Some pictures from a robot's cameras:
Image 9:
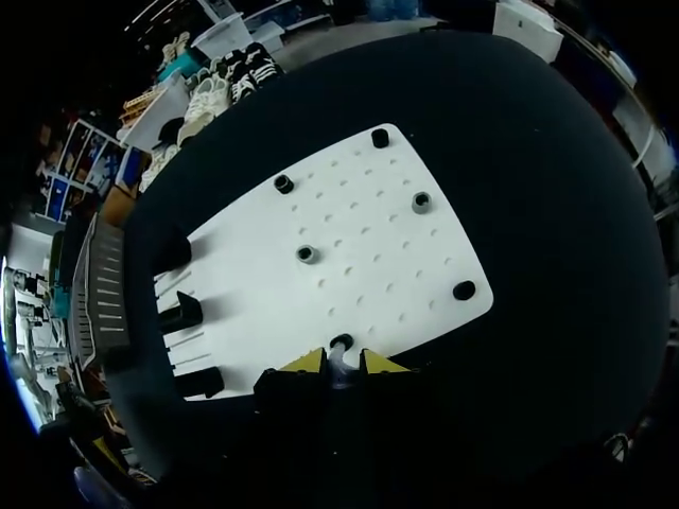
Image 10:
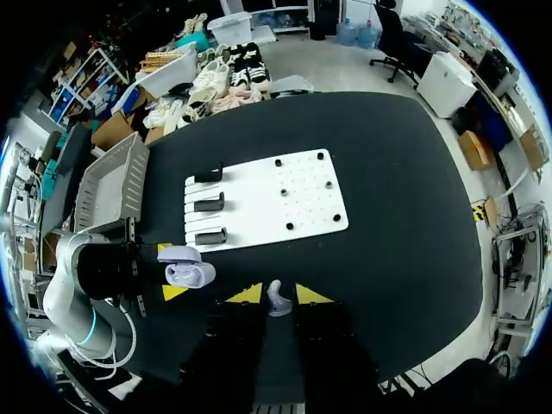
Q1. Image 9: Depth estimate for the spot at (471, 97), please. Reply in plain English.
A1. I'd say 14.8 cm.

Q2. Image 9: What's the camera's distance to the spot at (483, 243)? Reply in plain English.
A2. It's 13.1 cm away.

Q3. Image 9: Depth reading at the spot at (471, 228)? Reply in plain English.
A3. Roughly 13.5 cm from the viewpoint.

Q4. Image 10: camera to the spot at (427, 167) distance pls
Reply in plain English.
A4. The depth is 31.0 cm.

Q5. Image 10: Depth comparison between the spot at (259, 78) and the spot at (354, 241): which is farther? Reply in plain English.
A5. The spot at (259, 78) sits farther back.

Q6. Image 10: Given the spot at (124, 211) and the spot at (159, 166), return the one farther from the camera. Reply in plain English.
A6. My answer is the spot at (159, 166).

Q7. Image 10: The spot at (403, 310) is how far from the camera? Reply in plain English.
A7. 25.4 cm, roughly.

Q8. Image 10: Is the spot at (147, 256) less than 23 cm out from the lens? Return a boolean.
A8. True

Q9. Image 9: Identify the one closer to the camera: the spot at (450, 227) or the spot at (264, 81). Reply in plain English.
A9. It looks like the spot at (450, 227) is nearer.

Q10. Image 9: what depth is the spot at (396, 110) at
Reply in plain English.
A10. It's 16.2 cm away.

